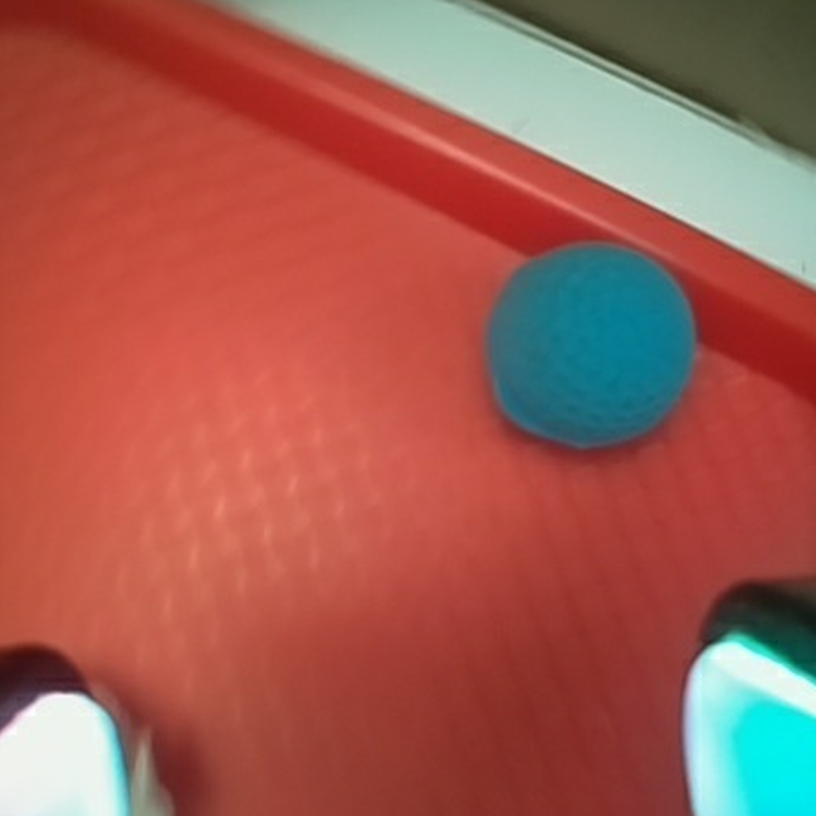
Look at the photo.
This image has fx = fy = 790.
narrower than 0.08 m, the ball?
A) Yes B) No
A
